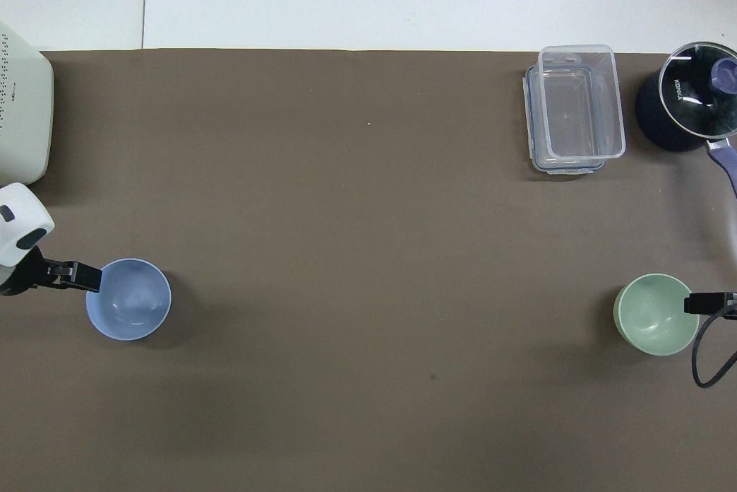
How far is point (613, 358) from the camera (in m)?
0.840
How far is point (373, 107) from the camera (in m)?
0.888
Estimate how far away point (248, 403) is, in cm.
83.1
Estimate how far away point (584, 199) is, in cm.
87.4
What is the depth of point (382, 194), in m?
0.874
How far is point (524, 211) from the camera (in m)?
0.874
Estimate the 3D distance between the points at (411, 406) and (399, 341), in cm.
11.2
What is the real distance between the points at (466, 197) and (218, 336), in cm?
50.6
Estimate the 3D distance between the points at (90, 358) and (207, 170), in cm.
38.5
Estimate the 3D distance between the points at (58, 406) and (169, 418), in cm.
19.1
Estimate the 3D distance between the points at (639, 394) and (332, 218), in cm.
61.5
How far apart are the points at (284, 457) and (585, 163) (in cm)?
73.8
